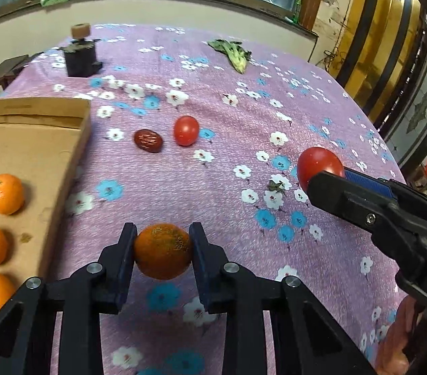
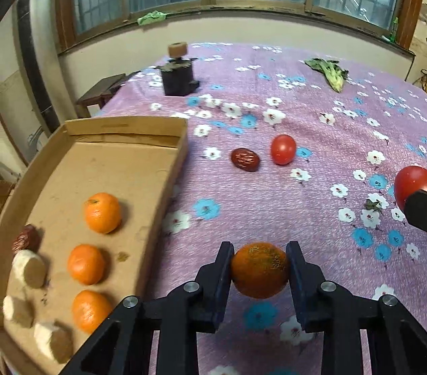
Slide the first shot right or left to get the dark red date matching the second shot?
right
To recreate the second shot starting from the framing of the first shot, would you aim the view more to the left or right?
left
